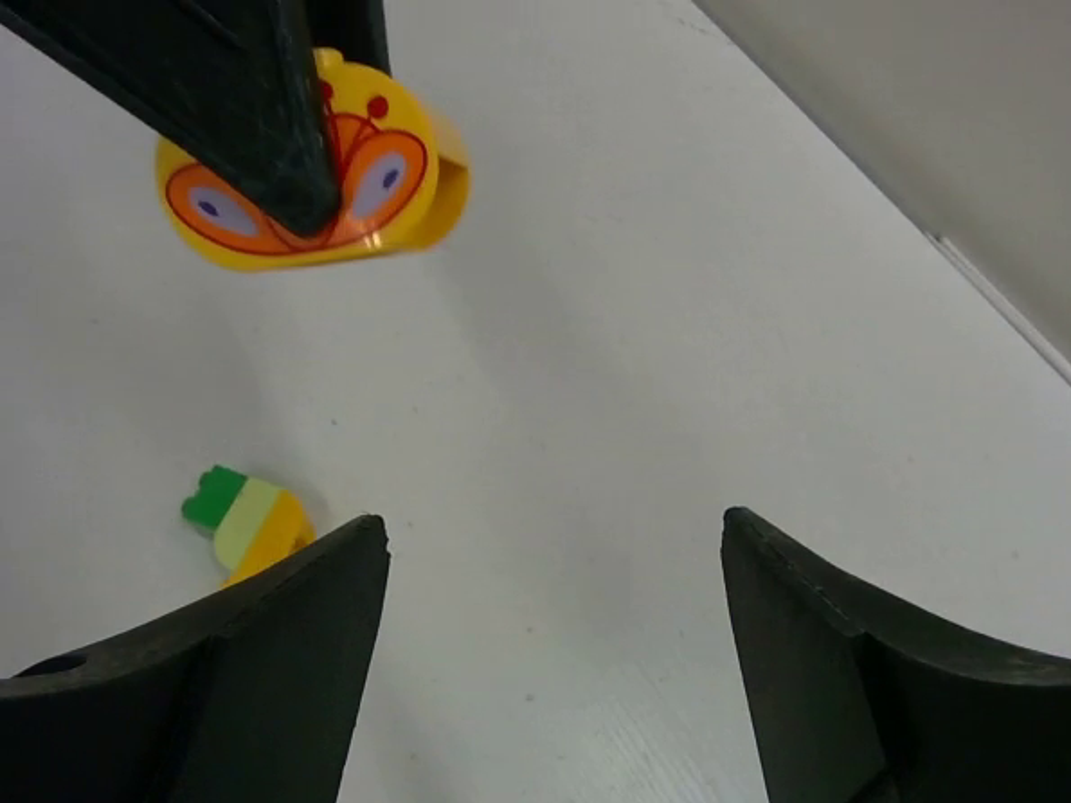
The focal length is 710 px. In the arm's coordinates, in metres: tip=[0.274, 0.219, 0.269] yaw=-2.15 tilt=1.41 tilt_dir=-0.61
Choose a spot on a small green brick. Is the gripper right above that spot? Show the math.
Small green brick: at (222, 485)
Going straight down, the gripper lands at: (491, 720)
Gap right in the image: about -0.146 m
Gap up in the image: about 0.106 m
Image right, in the arm's axes = (cos(yaw), sin(yaw)) = (cos(-2.15), sin(-2.15)) = (-0.547, -0.837)
Image up, in the arm's axes = (-sin(yaw), cos(yaw)) = (0.837, -0.547)
Move = gap right * image right + gap up * image up = -0.146 * (-0.547, -0.837) + 0.106 * (0.837, -0.547) = (0.169, 0.064) m
Target = tip + move = (0.274, 0.219) + (0.169, 0.064) = (0.443, 0.283) m
Length of the move = sqrt(0.169^2 + 0.064^2) = 0.181 m
Lined up (within 0.02 m)? 0.181 >= 0.02, so no
